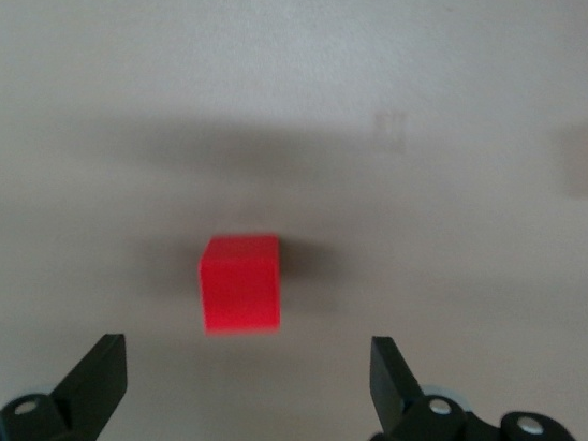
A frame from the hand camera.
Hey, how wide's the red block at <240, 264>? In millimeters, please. 47
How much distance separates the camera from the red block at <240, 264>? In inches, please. 9.7
